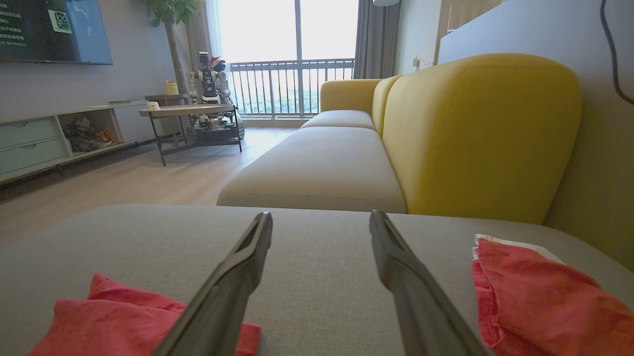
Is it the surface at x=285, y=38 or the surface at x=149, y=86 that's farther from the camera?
the surface at x=285, y=38
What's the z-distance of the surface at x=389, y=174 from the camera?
about 0.8m
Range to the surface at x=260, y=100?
about 4.1m
